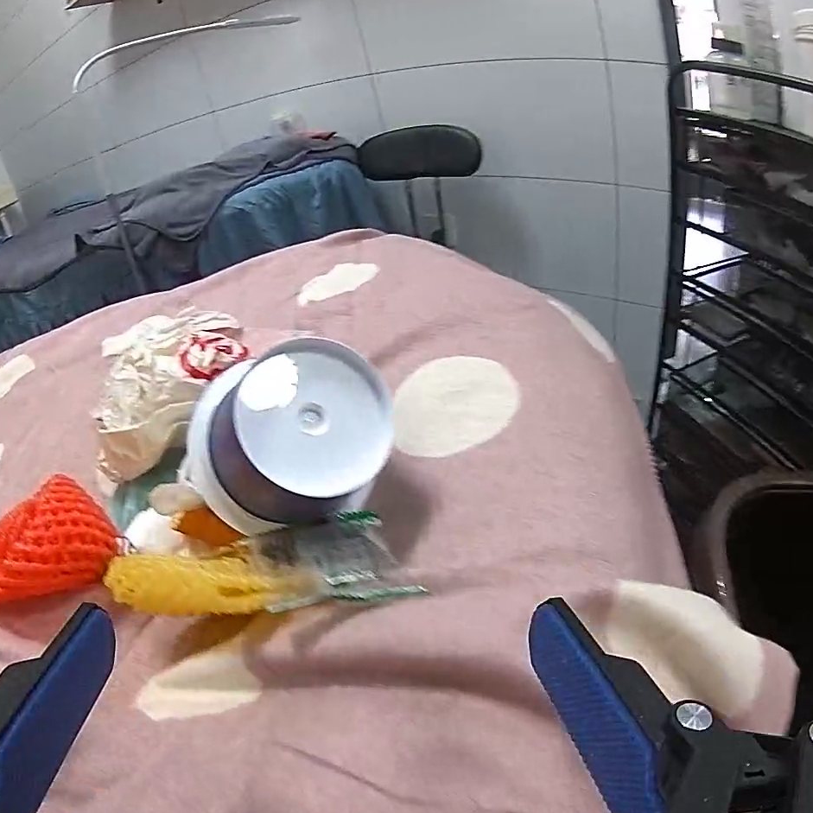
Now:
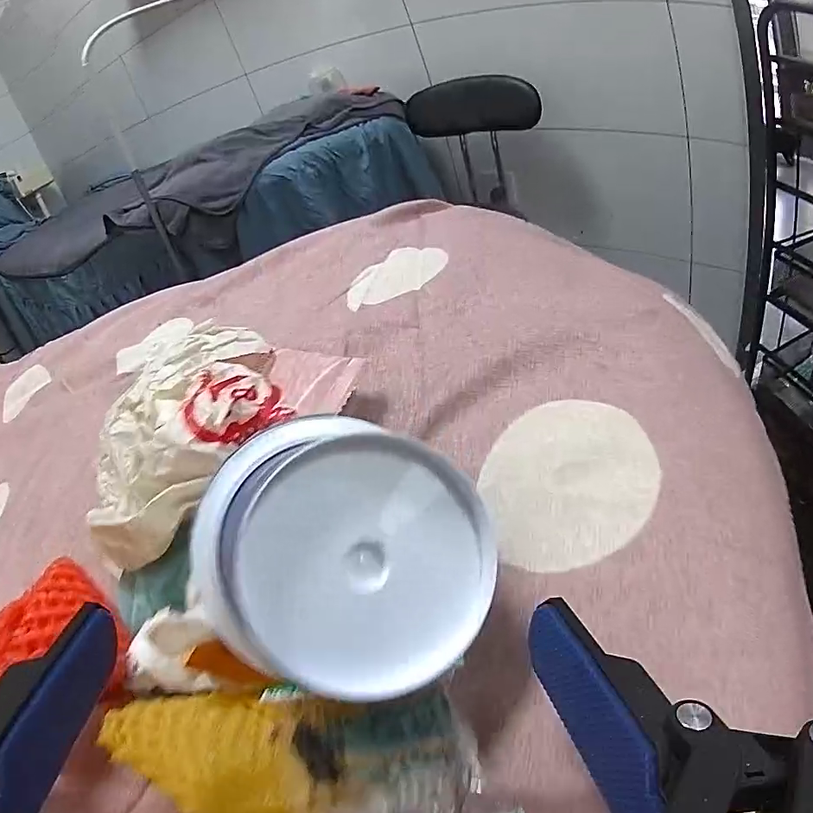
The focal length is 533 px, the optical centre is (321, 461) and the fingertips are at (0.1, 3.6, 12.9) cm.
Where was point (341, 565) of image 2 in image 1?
[296, 420]
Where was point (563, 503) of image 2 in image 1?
[448, 416]
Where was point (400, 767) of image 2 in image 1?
[335, 553]
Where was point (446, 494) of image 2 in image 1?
[363, 382]
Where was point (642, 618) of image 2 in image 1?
[501, 478]
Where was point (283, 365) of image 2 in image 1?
[249, 337]
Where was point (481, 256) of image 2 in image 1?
[403, 268]
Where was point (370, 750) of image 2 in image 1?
[314, 547]
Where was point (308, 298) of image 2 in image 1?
[266, 299]
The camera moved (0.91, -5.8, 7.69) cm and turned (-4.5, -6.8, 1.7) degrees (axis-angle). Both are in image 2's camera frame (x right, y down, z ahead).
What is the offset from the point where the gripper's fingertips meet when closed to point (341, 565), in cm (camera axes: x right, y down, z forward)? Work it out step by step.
Same point in image 1: (296, 420)
Lens distortion: small
With the camera's turn undone = (296, 420) rotated by (4.5, 6.8, -1.7) degrees = (358, 377)
Parallax in y = 377 - 565 = -188 px
Pixels from centre = 377 - 461 = -84 px
Depth = (focal length · move down - pixels from centre · move ahead) / parallax = (533 · (-5.8) - (-84) · 7.69) / (-188) = (-3091.4 - (-645.96)) / (-188) = -2445.44 / (-188) = 13.0 cm
Right of the camera = (x - centre x) · depth / focal length = (341 - 321) · 13.0 / 533 = 0.5 cm
Down from the camera = (y - centre y) · depth / focal length = (565 - 461) · 13.0 / 533 = 2.5 cm
From the fingertips = (right, down, depth) - fingertips = (0.5, 2.5, 13.0) - (0.1, 3.6, 12.9) = (0.4, -1.1, 0.1) cm
Between the fingers? maybe
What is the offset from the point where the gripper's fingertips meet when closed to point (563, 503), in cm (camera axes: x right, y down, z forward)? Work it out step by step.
Same point in image 1: (448, 416)
Lens distortion: noticeable, but triangulation still works here
With the camera's turn undone = (448, 416) rotated by (4.5, 6.8, -1.7) degrees = (517, 366)
Parallax in y = 366 - 503 = -137 px
Pixels from centre = 366 - 461 = -95 px
Depth = (focal length · move down - pixels from centre · move ahead) / parallax = (533 · (-5.8) - (-95) · 7.69) / (-137) = (-3091.4 - (-730.55)) / (-137) = -2360.85 / (-137) = 17.2 cm
Right of the camera ≈ 8.4 cm
Down from the camera ≈ 1.5 cm
From the fingertips = (right, down, depth) - fingertips = (8.4, 1.5, 17.2) - (0.1, 3.6, 12.9) = (8.3, -2.1, 4.3) cm
Between the fingers? no
